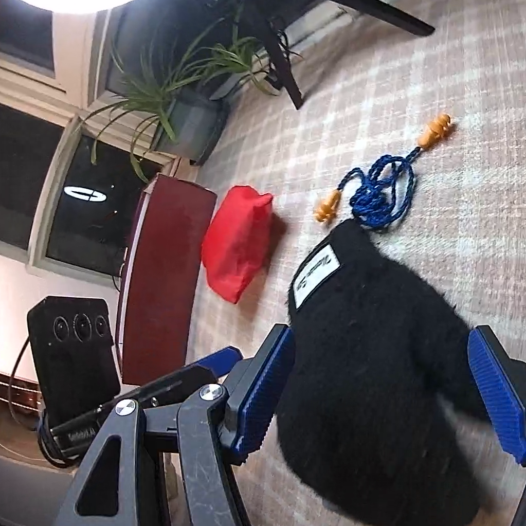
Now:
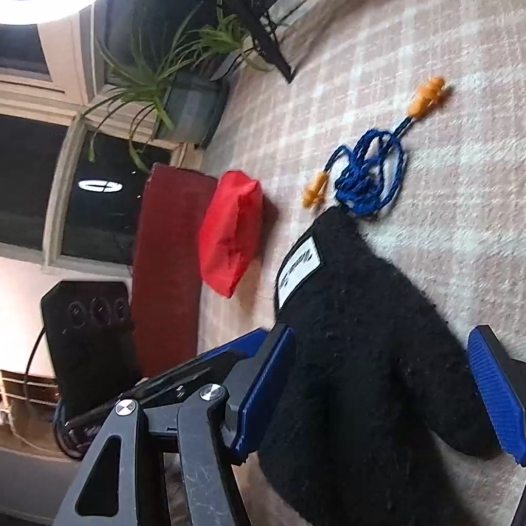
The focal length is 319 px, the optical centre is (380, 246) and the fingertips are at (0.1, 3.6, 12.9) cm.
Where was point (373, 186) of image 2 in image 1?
[385, 203]
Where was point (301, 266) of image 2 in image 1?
[320, 269]
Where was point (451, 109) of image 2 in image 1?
[454, 142]
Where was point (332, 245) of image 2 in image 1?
[350, 251]
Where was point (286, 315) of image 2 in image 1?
[304, 313]
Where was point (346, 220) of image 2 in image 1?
[360, 231]
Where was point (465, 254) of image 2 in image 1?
[466, 257]
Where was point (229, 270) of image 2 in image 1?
[237, 277]
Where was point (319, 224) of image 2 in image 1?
[335, 234]
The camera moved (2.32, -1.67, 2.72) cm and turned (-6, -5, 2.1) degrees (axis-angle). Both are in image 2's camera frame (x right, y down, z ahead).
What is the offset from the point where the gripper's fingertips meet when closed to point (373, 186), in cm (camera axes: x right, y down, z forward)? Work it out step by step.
Same point in image 1: (385, 203)
Lens distortion: small
With the camera's turn undone = (385, 203) rotated by (6, 5, -2.1) degrees = (411, 167)
Shift in x = 411 − 373 = 38 px
Pixels from centre = 411 − 380 = 31 px
Depth = (focal length × move right − pixels from centre × move ahead) / shift = (319 × 2.32 − 31 × 2.72) / 38 = (740.08 − 84.32) / 38 = 655.76 / 38 = 17.3 cm
Right of the camera = (x − centre x) × depth / focal length = (373 − 380) × 17.3 / 319 = -0.4 cm
Down from the camera = (y − centre y) × depth / focal length = (186 − 246) × 17.3 / 319 = -3.3 cm
From the fingertips = (right, down, depth) − fingertips = (-0.4, -3.3, 17.3) − (0.1, 3.6, 12.9) = (-0.5, -6.9, 4.4) cm
Between the fingers? no
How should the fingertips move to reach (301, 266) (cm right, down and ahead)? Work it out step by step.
Same point in image 1: (320, 269)
Lens distortion: small
With the camera's turn undone = (320, 269) rotated by (6, 5, -2.1) degrees = (349, 237)
Shift in x = 349 − 301 = 48 px
Pixels from centre = 349 − 380 = -31 px
Depth = (focal length × move right − pixels from centre × move ahead) / shift = (319 × 2.32 − (-31) × 2.72) / 48 = (740.08 − (-84.32)) / 48 = 824.4 / 48 = 17.2 cm
Right of the camera = (x − centre x) × depth / focal length = (301 − 380) × 17.2 / 319 = -4.3 cm
Down from the camera = (y − centre y) × depth / focal length = (266 − 246) × 17.2 / 319 = 1.1 cm
From the fingertips = (right, down, depth) − fingertips = (-4.3, 1.1, 17.2) − (0.1, 3.6, 12.9) = (-4.4, -2.5, 4.3) cm
Between the fingers? no
